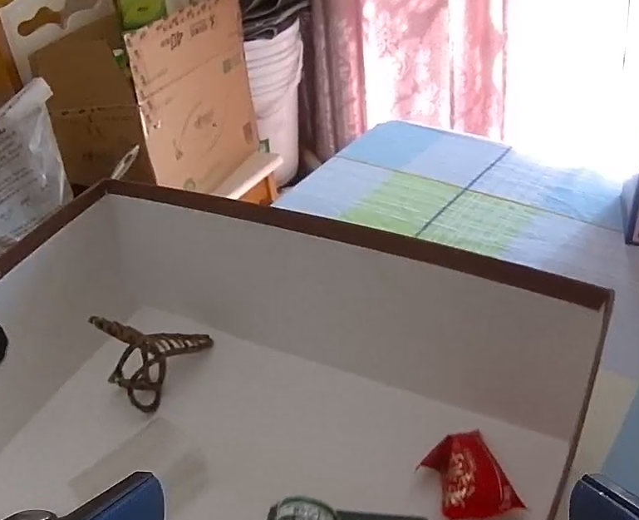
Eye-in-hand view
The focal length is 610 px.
[request] Tell me the distance from the viewpoint to pixel (435, 105). (Unit: cm) Return JSON.
[reply] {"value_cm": 157.9}
[request] Where in the image can you see a red candy wrapper? Return JSON.
[reply] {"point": [471, 476]}
[request] Distance of pixel (102, 353) from the lens? (Unit: cm) Return JSON.
[reply] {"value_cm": 44.2}
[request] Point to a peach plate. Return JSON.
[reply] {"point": null}
